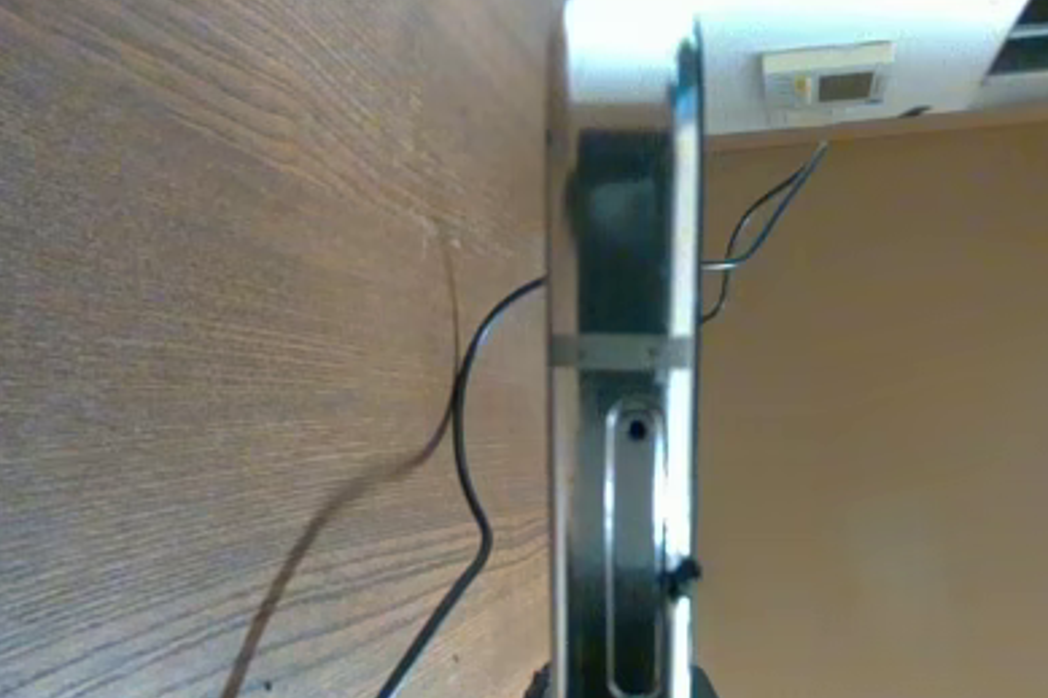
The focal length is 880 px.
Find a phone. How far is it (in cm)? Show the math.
Position in the image: (623, 79)
Opposite edges: (550, 443), (693, 443)
Size in the image = 693 - 550 = 143 px
Real size: about 1.1 cm
Distance from the camera = focal length * real size / size in the image = 880 * 1.1 / 143 = 6.8 cm
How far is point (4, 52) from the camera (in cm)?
18.1
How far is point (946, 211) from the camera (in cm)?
97.1
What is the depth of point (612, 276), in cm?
6.6
